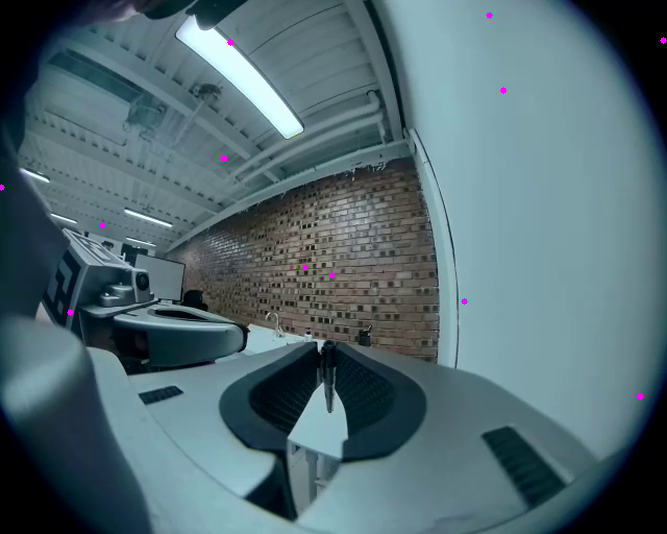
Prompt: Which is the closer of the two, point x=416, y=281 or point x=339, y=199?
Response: point x=416, y=281

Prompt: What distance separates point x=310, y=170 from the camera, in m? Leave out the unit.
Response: 1.53

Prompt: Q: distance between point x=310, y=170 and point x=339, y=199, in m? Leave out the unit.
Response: 0.49

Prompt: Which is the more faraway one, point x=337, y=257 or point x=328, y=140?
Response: point x=328, y=140

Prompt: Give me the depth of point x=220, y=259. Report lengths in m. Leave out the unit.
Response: 2.26

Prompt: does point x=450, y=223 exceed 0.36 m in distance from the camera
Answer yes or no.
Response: yes

